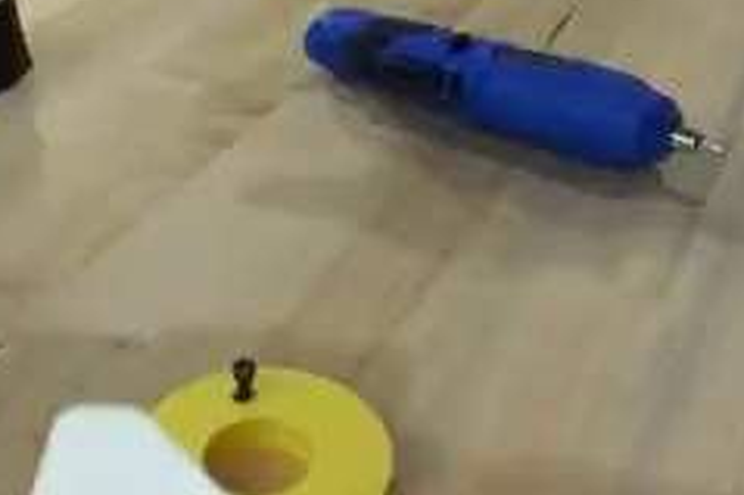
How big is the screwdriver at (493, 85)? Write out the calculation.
True span ≈ 22.4 cm
Edges: (310, 33), (723, 151)
Span in pixels = sqrt((723 - 310)^2 + (151 - 33)^2) = 430 px
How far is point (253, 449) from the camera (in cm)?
39.1
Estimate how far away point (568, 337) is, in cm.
45.1
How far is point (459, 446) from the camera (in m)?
0.402
